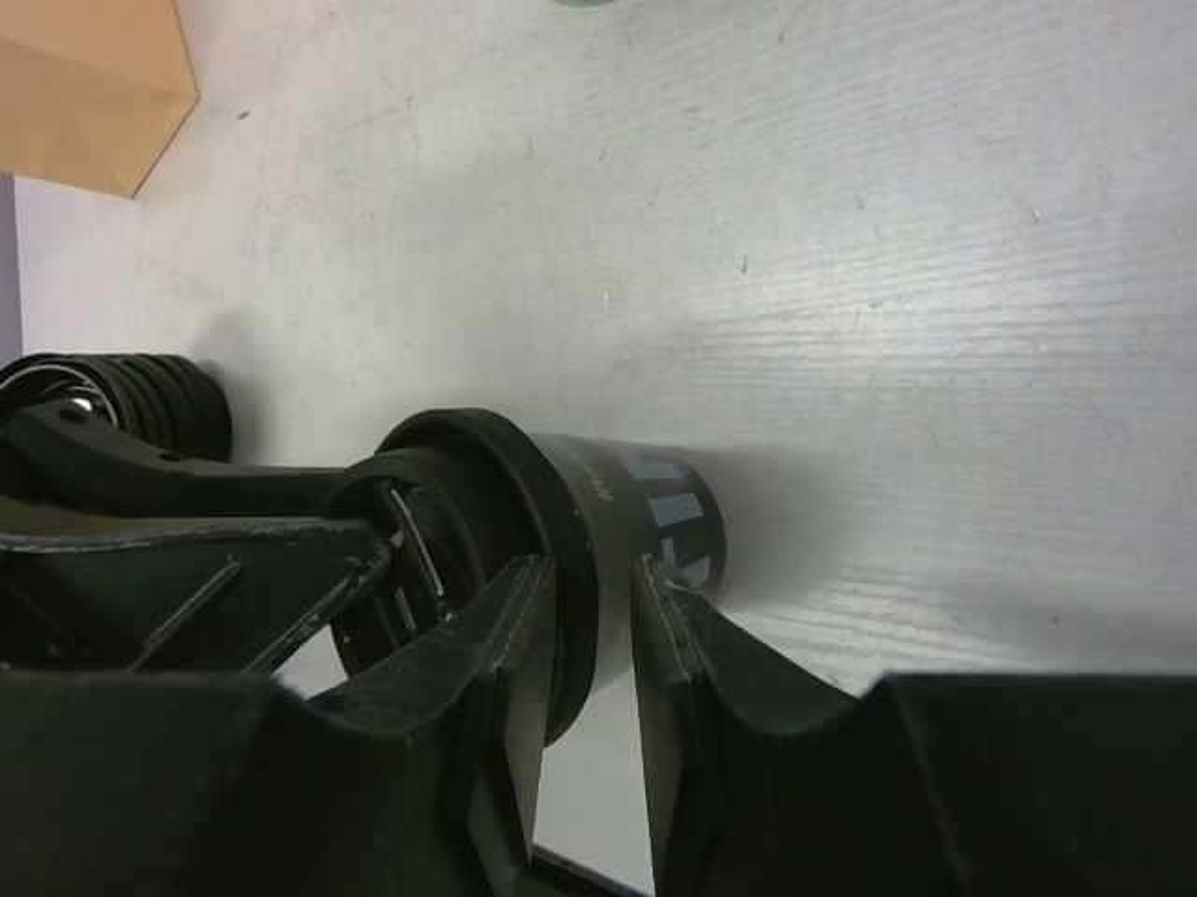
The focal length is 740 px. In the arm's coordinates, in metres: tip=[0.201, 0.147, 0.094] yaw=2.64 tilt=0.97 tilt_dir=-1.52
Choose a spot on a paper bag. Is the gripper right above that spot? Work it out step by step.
Paper bag: at (98, 83)
Spot straight below the gripper: (776, 483)
Error right in the picture ≈ -0.389 m
Error up in the picture ≈ 0.195 m
Picture right, in the arm's axes = (cos(yaw), sin(yaw)) = (cos(2.64), sin(2.64)) = (-0.877, 0.481)
Picture up, in the arm's axes = (-sin(yaw), cos(yaw)) = (-0.481, -0.877)
Move = error right × picture right + error up × picture up = -0.389 × (-0.877, 0.481) + 0.195 × (-0.481, -0.877) = (0.247, -0.358) m
Target = tip + move = (0.201, 0.147) + (0.247, -0.358) = (0.448, -0.211) m
Distance to move = √(0.247² + (-0.358)²) = 0.435 m
Lined up (within 0.02 m)? 0.435 ≥ 0.02, so no
